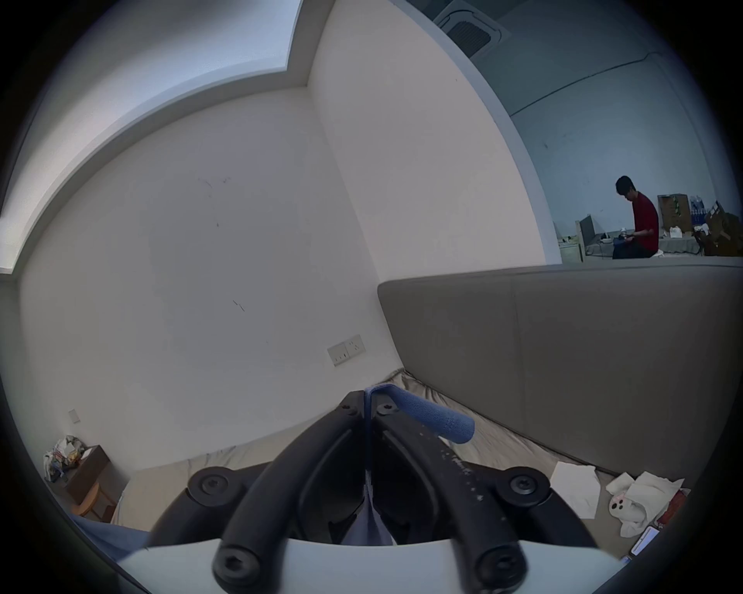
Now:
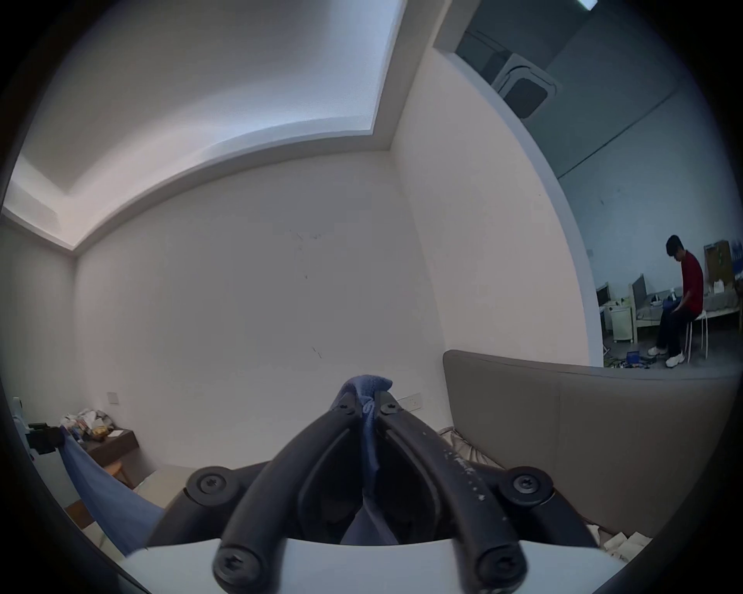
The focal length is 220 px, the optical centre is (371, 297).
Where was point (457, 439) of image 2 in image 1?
[409, 381]
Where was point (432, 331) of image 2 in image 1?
[362, 264]
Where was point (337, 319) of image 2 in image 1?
[254, 265]
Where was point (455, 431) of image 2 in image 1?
[406, 372]
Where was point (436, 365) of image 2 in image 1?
[371, 301]
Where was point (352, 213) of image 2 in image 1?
[263, 150]
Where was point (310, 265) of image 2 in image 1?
[220, 212]
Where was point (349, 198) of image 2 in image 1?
[260, 136]
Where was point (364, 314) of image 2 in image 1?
[283, 254]
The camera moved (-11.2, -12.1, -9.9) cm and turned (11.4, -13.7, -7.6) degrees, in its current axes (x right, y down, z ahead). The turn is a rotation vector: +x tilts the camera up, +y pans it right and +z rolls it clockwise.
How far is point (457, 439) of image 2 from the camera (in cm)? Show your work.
In image 1: (409, 381)
Lens distortion: too large to triangulate
Estimated depth ≈ 96.1 cm
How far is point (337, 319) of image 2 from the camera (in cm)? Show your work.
In image 1: (254, 265)
Lens distortion: too large to triangulate
Estimated depth ≈ 110.1 cm
